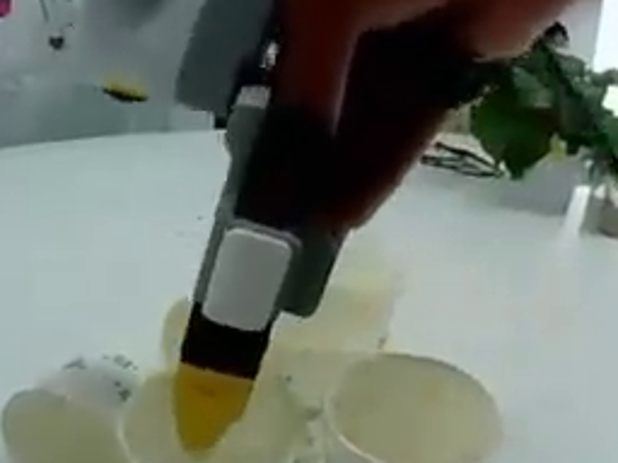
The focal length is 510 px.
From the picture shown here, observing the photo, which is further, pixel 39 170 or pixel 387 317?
pixel 39 170

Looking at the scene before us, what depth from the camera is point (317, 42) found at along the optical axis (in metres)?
0.136

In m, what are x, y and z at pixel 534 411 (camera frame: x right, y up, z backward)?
(0.164, -0.126, -0.328)

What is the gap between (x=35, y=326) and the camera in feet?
1.207

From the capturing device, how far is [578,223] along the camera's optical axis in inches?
31.48

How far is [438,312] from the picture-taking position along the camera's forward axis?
1.489ft

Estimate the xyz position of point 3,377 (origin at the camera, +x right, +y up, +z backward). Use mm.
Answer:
(-216, -96, -304)

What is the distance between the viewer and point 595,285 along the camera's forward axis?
55.4 cm

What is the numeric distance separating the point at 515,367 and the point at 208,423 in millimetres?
292

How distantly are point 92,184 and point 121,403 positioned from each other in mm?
594

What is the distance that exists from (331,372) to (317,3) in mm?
169

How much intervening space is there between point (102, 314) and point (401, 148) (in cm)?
31.3

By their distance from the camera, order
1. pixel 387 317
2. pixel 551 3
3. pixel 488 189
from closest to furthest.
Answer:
pixel 551 3 → pixel 387 317 → pixel 488 189

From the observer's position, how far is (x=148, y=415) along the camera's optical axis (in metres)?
0.188

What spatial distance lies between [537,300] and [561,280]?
0.263 feet

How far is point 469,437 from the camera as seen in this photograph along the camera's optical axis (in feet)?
0.634

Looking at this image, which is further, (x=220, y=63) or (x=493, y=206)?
(x=493, y=206)

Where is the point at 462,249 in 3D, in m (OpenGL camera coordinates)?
(0.189, -0.020, -0.613)

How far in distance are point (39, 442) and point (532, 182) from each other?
852 mm

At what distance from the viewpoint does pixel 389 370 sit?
211 millimetres

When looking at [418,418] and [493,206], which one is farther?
[493,206]

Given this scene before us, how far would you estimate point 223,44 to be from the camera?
0.452ft

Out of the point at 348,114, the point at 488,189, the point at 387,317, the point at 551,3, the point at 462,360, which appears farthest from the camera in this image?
the point at 488,189
